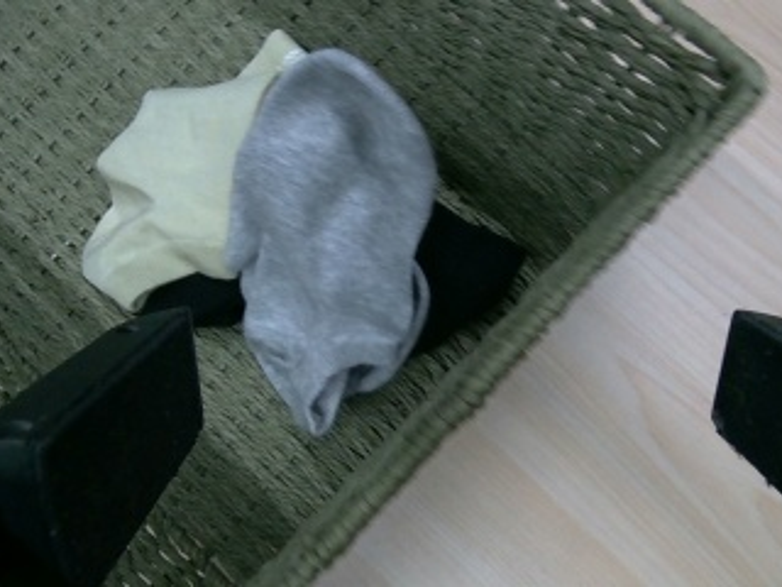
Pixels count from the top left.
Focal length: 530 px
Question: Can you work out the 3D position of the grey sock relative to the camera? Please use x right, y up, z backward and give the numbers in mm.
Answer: -27, 45, -186

